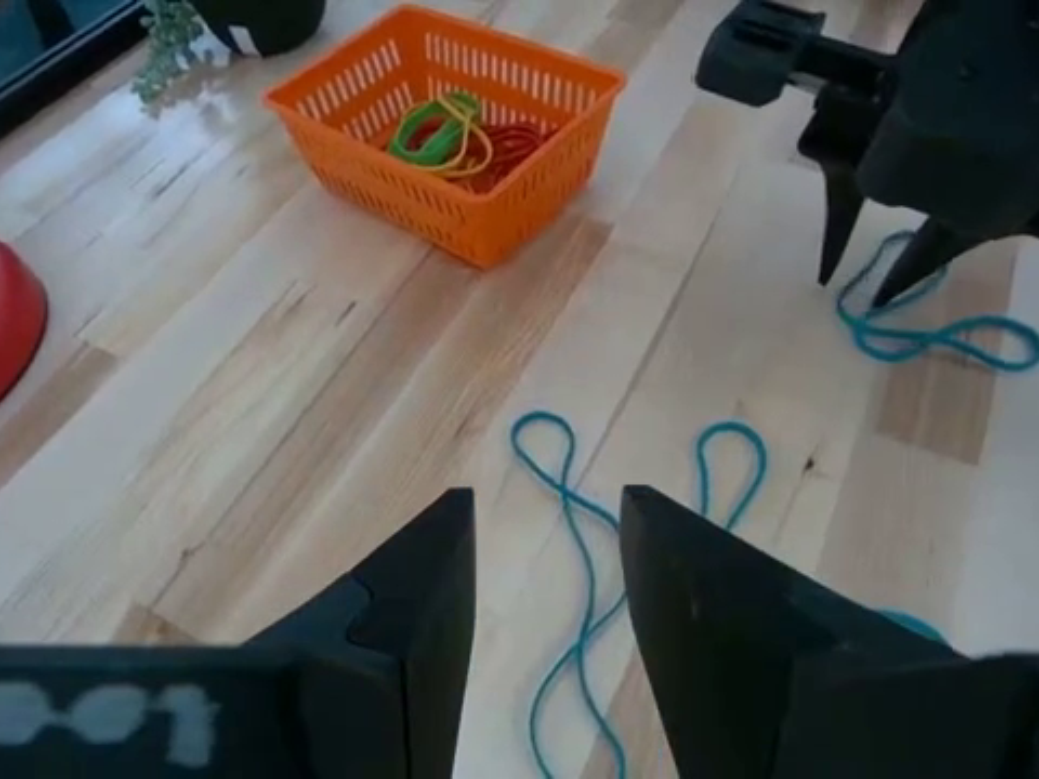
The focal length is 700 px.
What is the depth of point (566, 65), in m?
0.349
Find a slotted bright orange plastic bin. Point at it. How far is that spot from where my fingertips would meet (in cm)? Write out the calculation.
Where the fingertips would meet: pixel (554, 519), depth ≈ 11.0 cm
Slotted bright orange plastic bin: pixel (425, 53), depth ≈ 40.3 cm
Ahead = object depth − fingertip depth = 40.3 − 11.0 = 29.3 cm
Right of the fingertips ≈ -4.7 cm
Down from the fingertips ≈ -21.8 cm
Distance = √(ahead² + right² + down²) = √(29.3² + (-4.7)² + (-21.8)²) = 36.8 cm
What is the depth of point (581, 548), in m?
0.259
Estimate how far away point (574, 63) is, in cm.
34.4
